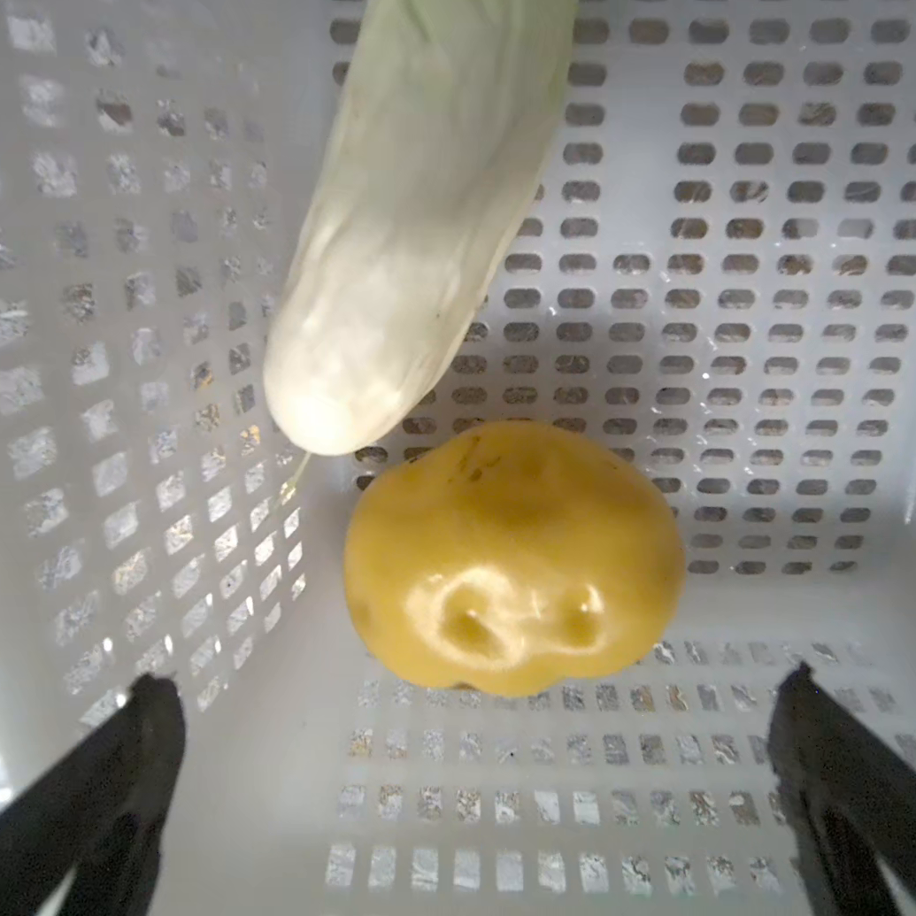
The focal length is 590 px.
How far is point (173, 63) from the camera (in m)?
0.119
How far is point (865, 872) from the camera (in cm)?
8.0
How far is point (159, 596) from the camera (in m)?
0.125
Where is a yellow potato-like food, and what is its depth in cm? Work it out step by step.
Location: (511, 550)
Opposite edges: (347, 599), (672, 517)
Size in the image = √((672 − 347)² + (599 − 517)²) = 335 px
Physical size ≈ 8.5 cm
Depth = focal length × physical size / size in the image = 590 × 8.5 / 335 = 15.0 cm
